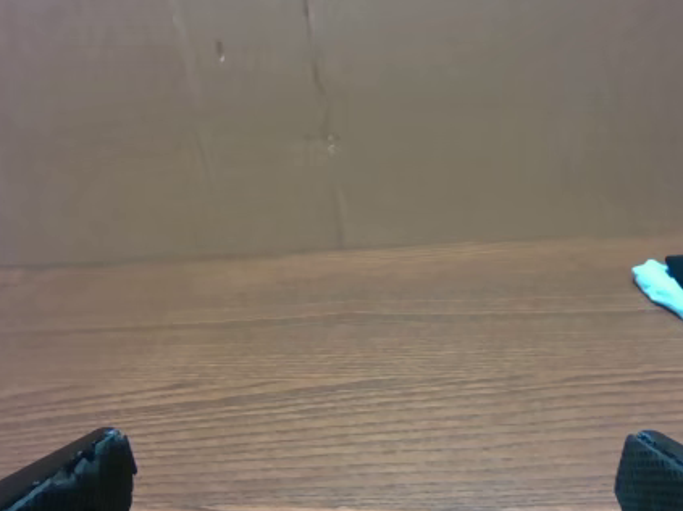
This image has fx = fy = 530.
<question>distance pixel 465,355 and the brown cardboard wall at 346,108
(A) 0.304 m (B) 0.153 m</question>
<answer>A</answer>
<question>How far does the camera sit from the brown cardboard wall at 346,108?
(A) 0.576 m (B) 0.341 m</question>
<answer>A</answer>
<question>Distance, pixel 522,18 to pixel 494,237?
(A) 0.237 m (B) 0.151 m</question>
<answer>A</answer>
